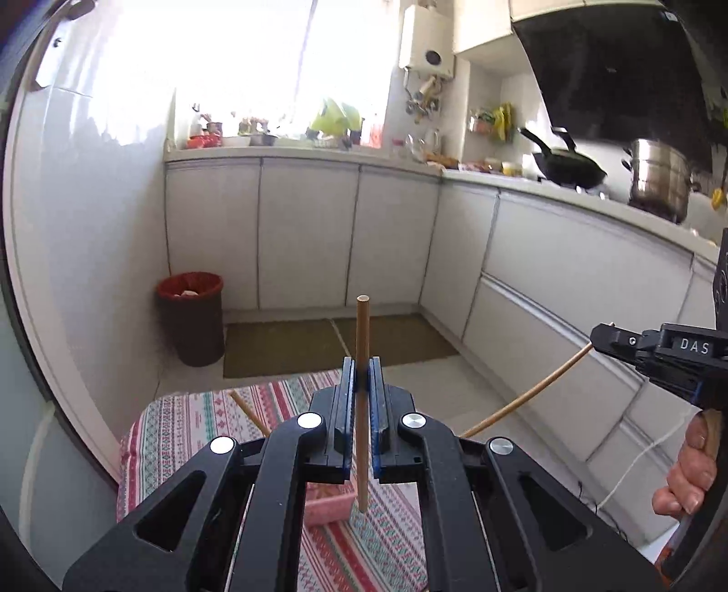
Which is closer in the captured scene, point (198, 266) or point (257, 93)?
point (198, 266)

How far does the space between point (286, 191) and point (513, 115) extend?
138.0 cm

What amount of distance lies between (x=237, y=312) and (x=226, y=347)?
0.19 meters

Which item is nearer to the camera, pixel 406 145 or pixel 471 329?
pixel 471 329

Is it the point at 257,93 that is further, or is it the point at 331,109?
the point at 257,93

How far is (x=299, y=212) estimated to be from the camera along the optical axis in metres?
1.06

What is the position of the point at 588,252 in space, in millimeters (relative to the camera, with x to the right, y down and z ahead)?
(606, -124, 573)

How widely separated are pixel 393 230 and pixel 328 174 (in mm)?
386

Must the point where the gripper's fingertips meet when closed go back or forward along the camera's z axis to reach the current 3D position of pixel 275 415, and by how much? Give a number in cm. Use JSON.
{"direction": "forward", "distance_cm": 34.2}

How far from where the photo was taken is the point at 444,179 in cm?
117.0

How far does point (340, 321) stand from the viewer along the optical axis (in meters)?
1.35

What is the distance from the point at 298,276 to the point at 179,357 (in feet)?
2.01

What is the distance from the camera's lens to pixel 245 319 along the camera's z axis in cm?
119.4

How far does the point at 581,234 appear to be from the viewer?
0.59m

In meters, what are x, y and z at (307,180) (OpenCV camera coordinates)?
(-0.220, -0.459, 1.019)

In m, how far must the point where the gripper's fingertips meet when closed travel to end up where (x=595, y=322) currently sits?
0.76

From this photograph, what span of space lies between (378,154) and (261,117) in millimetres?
750

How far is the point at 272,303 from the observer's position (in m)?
1.20

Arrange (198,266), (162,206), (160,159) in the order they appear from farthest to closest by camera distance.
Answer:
(198,266), (162,206), (160,159)

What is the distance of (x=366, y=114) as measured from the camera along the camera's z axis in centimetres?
149.0

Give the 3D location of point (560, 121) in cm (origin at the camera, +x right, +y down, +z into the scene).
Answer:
(94.8, -85.0, 90.0)

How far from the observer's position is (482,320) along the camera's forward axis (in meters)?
1.02

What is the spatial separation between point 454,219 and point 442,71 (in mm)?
1079

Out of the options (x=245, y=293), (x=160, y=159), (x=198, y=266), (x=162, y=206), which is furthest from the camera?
(x=245, y=293)

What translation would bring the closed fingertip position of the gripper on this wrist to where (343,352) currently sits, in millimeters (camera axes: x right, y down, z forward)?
(-82, 186, 1005)

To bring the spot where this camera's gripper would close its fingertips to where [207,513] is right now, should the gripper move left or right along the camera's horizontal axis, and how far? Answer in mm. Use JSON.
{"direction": "left", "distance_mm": 33}

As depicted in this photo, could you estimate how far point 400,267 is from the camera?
1.33m
